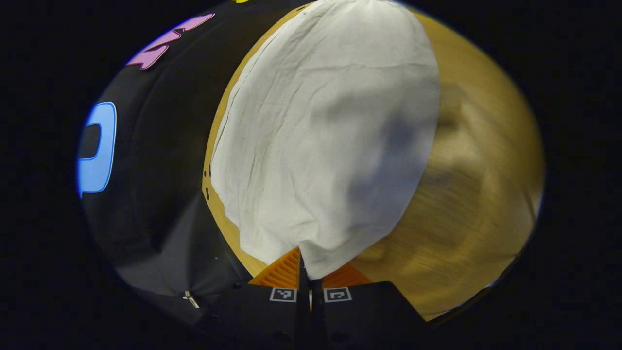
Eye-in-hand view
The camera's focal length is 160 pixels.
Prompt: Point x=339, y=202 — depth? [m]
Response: 0.117m

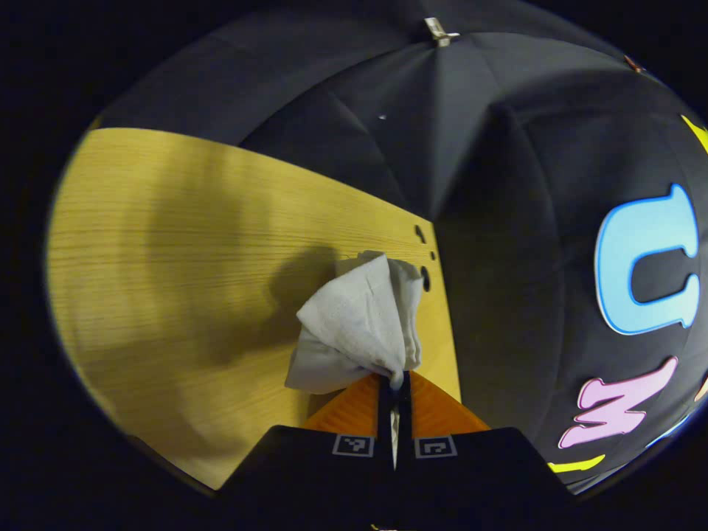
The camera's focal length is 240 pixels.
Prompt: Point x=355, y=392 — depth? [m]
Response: 0.100m

